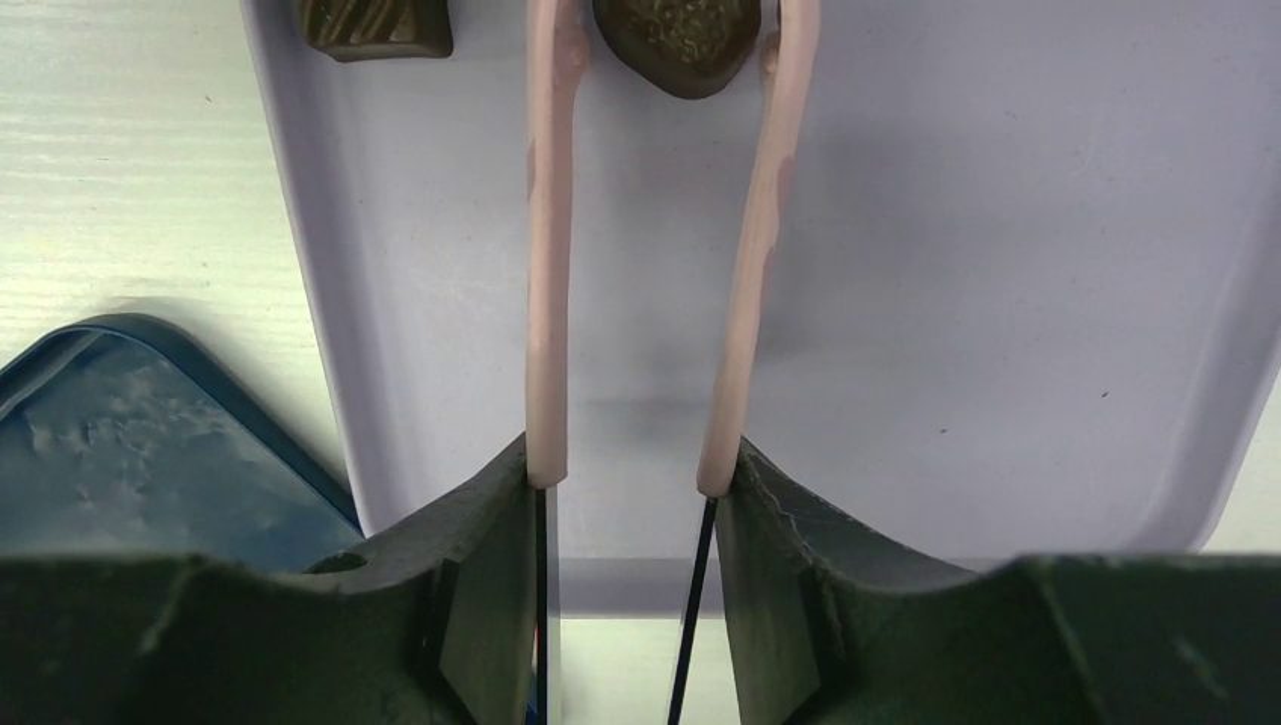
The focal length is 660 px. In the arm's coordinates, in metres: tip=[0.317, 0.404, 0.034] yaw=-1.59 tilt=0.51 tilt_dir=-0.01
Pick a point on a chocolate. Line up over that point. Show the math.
Chocolate: pixel (354, 29)
Going straight down, the gripper lands at: (631, 399)
Offset right in the image ≈ -0.055 m
Offset up in the image ≈ 0.084 m
Image right, in the arm's axes = (cos(yaw), sin(yaw)) = (cos(-1.59), sin(-1.59)) = (-0.019, -1.000)
Image up, in the arm's axes = (-sin(yaw), cos(yaw)) = (1.000, -0.019)
Move = offset right * image right + offset up * image up = -0.055 * (-0.019, -1.000) + 0.084 * (1.000, -0.019) = (0.085, 0.053) m
Goal = tip + move = (0.317, 0.404) + (0.085, 0.053) = (0.402, 0.457) m
Distance to move = sqrt(0.085^2 + 0.053^2) = 0.100 m
Lined up before the move (within 0.02 m)? 0.100 >= 0.02, so no
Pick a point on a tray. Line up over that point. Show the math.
Tray: pixel (1015, 363)
Going straight down, the gripper lands at: (631, 399)
Offset right in the image ≈ 0.095 m
Offset up in the image ≈ 0.012 m
Image right, in the arm's axes = (cos(yaw), sin(yaw)) = (cos(-1.59), sin(-1.59)) = (-0.019, -1.000)
Image up, in the arm's axes = (-sin(yaw), cos(yaw)) = (1.000, -0.019)
Move = offset right * image right + offset up * image up = 0.095 * (-0.019, -1.000) + 0.012 * (1.000, -0.019) = (0.010, -0.095) m
Goal = tip + move = (0.317, 0.404) + (0.010, -0.095) = (0.327, 0.309) m
Distance to move = sqrt(0.010^2 + (-0.095)^2) = 0.096 m
Lined up before the move (within 0.02 m)? 0.096 >= 0.02, so no
